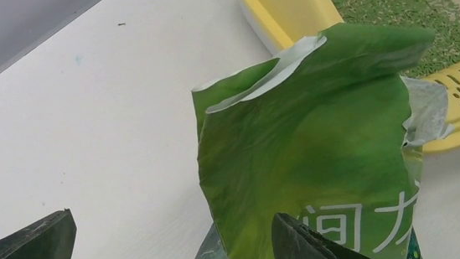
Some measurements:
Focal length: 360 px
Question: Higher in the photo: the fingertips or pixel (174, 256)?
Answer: The fingertips

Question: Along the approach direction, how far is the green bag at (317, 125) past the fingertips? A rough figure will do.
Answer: Around 4 centimetres

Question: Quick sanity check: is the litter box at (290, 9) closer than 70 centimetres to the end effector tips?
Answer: Yes

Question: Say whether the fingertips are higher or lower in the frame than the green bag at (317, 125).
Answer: Lower

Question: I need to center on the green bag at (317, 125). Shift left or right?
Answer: Right

